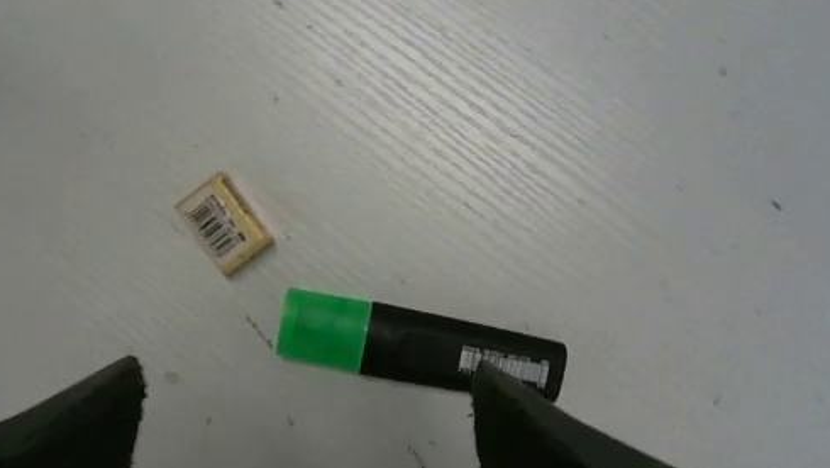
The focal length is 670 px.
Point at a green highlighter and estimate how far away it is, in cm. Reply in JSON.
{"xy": [419, 346], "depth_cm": 24.0}
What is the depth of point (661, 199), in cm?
24.1
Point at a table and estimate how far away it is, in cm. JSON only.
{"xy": [607, 89], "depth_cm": 24.0}
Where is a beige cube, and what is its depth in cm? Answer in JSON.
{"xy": [224, 224], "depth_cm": 24.5}
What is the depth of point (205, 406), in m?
0.264
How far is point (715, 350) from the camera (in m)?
0.243
